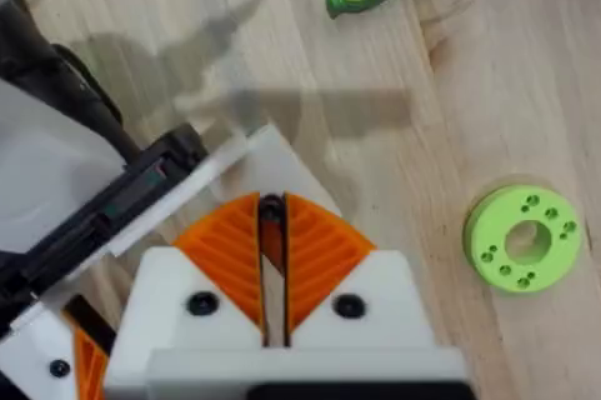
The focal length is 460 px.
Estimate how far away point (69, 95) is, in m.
0.197
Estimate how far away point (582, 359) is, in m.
0.406
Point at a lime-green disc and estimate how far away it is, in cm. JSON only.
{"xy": [522, 208], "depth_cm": 36.7}
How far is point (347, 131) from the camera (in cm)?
37.3
